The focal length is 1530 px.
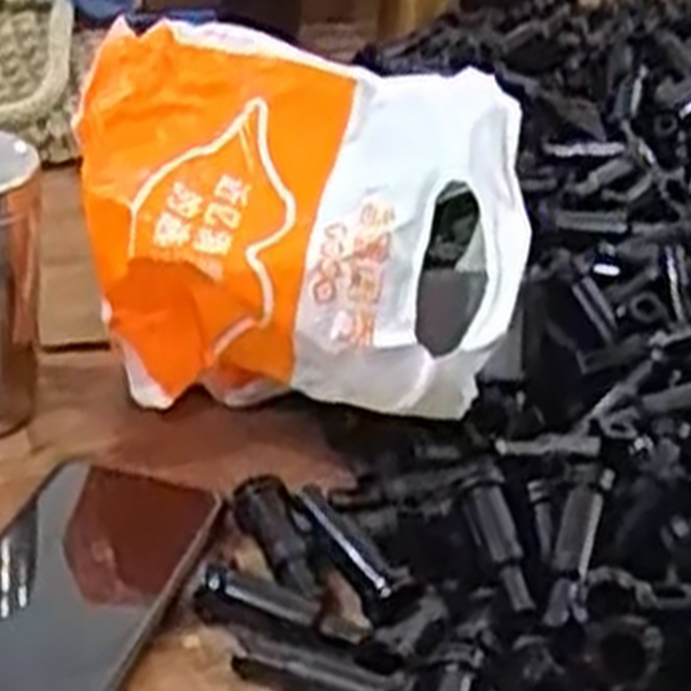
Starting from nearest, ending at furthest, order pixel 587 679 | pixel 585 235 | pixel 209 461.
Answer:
pixel 587 679
pixel 209 461
pixel 585 235

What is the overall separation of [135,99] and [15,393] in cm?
14.9

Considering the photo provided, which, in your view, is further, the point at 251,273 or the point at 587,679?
the point at 251,273

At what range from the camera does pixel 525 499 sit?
58.8cm

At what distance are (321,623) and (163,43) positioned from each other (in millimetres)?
260

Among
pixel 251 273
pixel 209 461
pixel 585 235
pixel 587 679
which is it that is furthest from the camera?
pixel 585 235

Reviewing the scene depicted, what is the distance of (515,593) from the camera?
0.56 m

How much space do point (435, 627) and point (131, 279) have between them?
19.2cm

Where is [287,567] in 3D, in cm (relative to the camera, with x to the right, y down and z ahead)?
(-2.2, 8.4, 58.3)

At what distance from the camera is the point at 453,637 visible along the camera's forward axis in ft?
1.77

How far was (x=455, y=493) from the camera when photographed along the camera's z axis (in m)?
0.60

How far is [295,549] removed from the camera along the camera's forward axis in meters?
0.58

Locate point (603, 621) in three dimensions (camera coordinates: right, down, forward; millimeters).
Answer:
(85, 92, 523)

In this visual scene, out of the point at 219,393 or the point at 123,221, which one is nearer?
the point at 123,221

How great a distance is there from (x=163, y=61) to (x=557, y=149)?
34.5cm

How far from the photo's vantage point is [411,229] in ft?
2.02

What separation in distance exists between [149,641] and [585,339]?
0.26 meters

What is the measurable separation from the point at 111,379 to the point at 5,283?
0.264ft

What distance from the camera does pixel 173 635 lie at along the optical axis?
55.1 centimetres

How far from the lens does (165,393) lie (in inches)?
26.61

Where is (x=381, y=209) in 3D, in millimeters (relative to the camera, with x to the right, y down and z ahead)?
(14, -55, 616)

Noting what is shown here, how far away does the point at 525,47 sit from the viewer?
3.488 ft

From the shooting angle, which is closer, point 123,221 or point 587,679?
point 587,679
